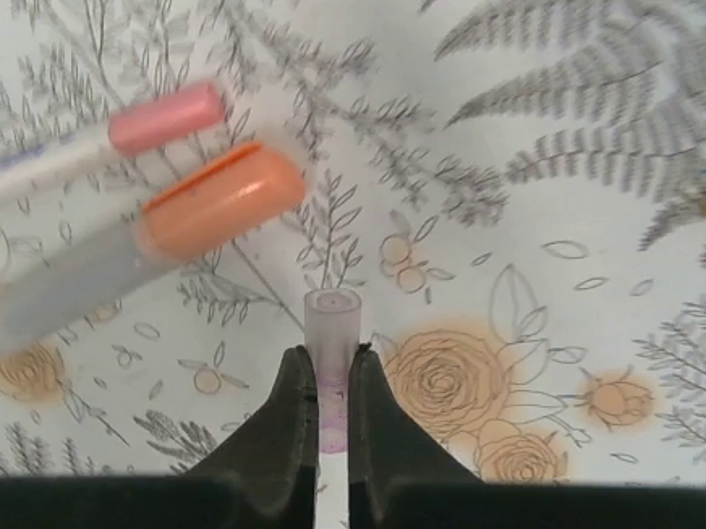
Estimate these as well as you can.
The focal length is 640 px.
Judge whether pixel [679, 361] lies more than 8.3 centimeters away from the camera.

Yep

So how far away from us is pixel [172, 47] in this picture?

17.4 centimeters

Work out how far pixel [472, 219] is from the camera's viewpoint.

18.5 centimeters

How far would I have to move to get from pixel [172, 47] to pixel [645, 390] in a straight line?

17.5 centimeters

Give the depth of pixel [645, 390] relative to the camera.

20.0 centimeters

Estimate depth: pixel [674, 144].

17.5 centimeters

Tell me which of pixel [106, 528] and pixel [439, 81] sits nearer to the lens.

Pixel [106, 528]

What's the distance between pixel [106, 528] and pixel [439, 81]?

15.8 centimeters

